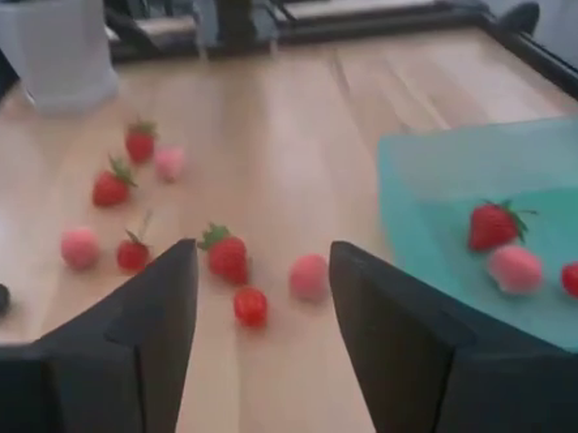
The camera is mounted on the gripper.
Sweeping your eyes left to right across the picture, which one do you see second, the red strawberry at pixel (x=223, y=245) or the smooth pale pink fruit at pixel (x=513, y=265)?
The smooth pale pink fruit.

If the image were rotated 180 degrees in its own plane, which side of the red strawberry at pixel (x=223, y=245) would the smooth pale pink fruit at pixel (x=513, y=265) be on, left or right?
Left.

